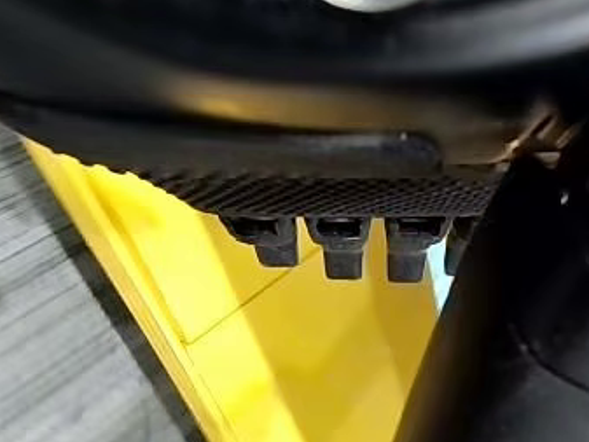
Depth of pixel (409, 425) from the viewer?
I'd estimate 75 millimetres.
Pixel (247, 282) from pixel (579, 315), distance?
They're about 580 millimetres apart.
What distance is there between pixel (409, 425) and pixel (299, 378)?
It's about 639 millimetres.
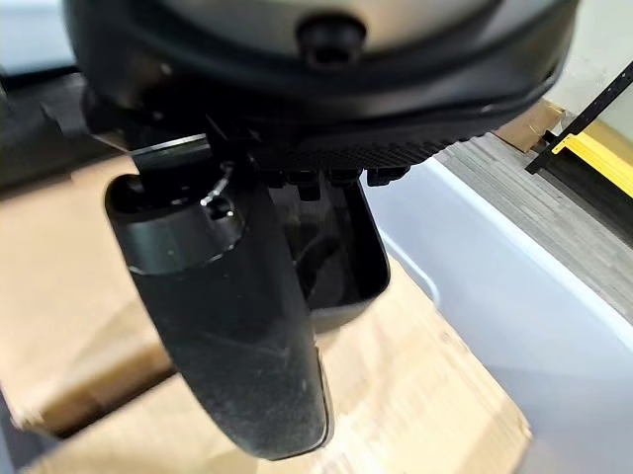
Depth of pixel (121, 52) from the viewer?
I'd estimate 45 millimetres.
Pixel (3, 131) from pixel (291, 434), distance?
They're about 315 millimetres apart.
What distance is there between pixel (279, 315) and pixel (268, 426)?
It's about 40 millimetres.
